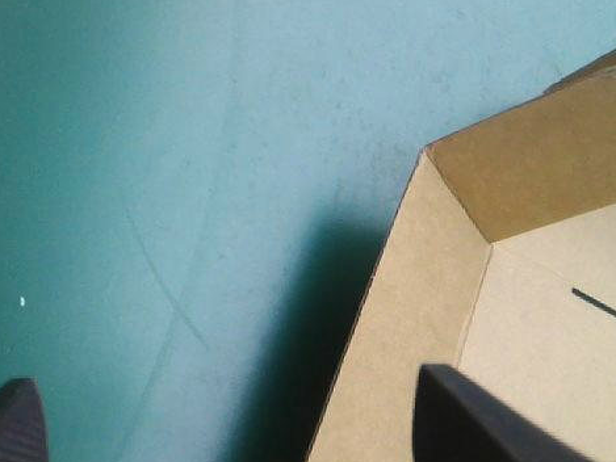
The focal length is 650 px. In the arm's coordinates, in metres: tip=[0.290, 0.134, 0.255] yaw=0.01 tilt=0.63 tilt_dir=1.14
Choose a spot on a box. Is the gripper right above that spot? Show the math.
Box: pixel (520, 222)
Where the gripper would land: (106, 397)
Offset right in the picture ~ 0.209 m
Offset up in the picture ~ 0.084 m
Picture right, in the arm's axes = (cos(yaw), sin(yaw)) = (cos(0.01), sin(0.01)) = (1.000, 0.010)
Picture up, in the arm's axes = (-sin(yaw), cos(yaw)) = (-0.010, 1.000)
Move = offset right * picture right + offset up * picture up = 0.209 * (1.000, 0.010) + 0.084 * (-0.010, 1.000) = (0.208, 0.086) m
Target = tip + move = (0.290, 0.134) + (0.208, 0.086) = (0.498, 0.220) m
Length of the move = sqrt(0.208**2 + 0.086**2) = 0.225 m
Lined up (within 0.02 m)? 0.225 >= 0.02, so no
